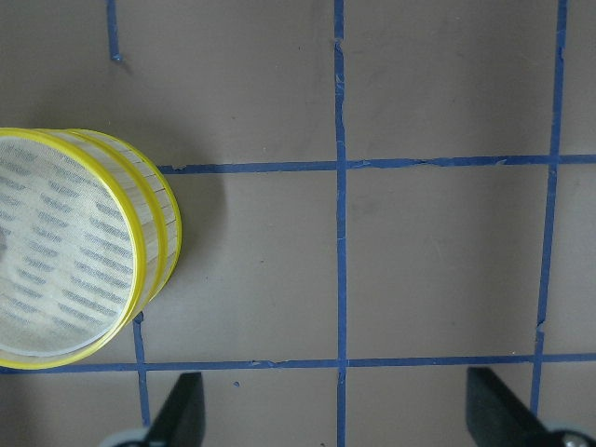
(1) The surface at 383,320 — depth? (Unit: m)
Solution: 0.518 m
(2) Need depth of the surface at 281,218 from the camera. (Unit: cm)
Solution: 49.8 cm
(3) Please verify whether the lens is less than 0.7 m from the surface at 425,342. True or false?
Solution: True
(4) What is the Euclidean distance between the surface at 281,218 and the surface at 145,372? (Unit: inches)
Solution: 10.1 in
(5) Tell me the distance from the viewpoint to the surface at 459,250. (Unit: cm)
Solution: 50.0 cm
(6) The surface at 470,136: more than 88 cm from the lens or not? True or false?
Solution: False
